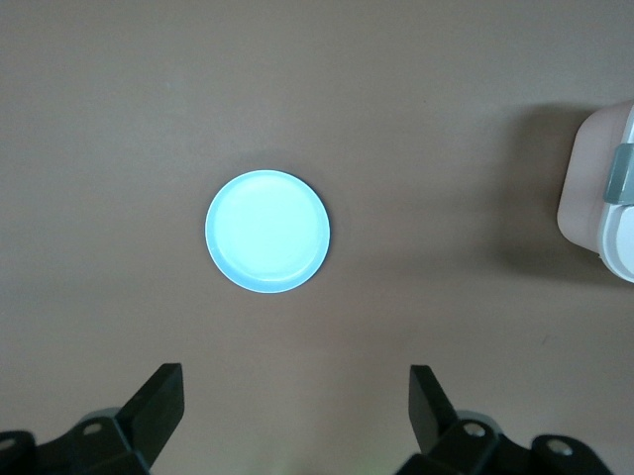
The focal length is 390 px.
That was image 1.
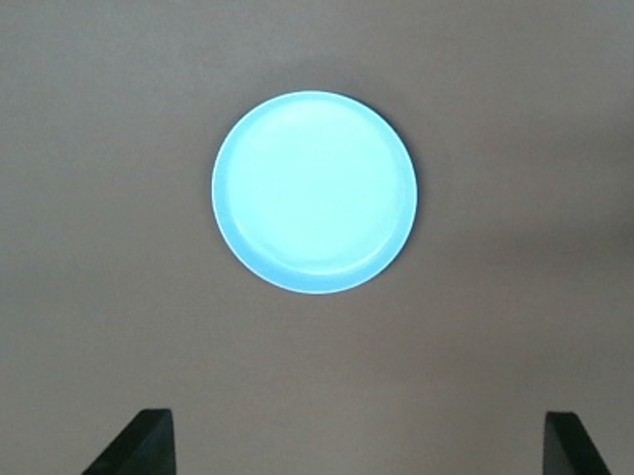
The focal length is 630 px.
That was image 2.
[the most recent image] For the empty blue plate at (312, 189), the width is 189 mm.
